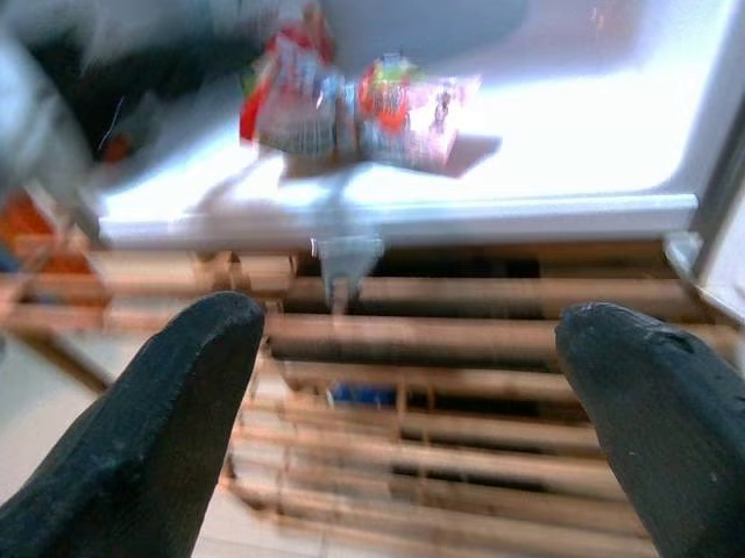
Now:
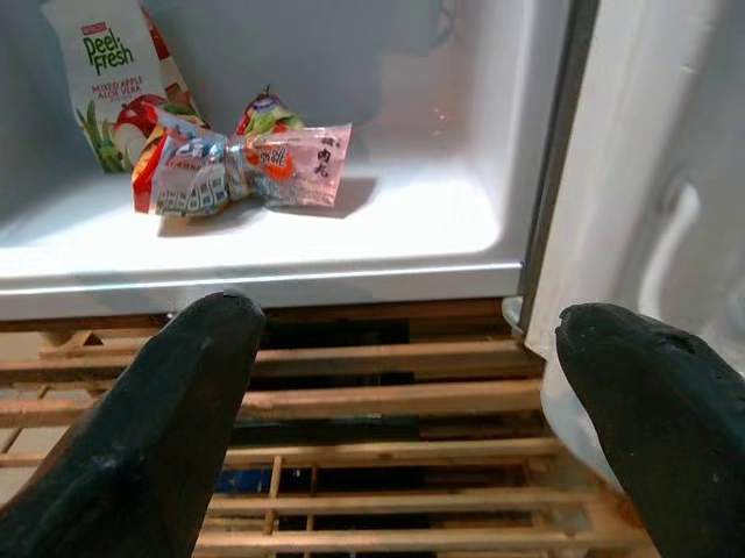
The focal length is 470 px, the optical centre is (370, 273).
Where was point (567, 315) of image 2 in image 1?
on the gripper
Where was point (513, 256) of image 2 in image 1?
[689, 192]
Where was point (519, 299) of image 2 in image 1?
[692, 239]
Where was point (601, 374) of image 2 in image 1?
on the gripper
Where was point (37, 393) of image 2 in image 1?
hidden
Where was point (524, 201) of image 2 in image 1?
[720, 128]
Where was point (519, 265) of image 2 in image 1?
[695, 203]
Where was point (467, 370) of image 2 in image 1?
hidden
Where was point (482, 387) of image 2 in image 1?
hidden
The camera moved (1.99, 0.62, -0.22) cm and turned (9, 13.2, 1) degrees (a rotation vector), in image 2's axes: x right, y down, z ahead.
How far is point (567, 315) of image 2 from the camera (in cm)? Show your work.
In image 1: it moves with the camera, so can't triangulate
Depth by eye ~ 10.2 cm
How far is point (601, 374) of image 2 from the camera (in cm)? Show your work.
In image 1: it moves with the camera, so can't triangulate
Depth by eye ~ 8.6 cm
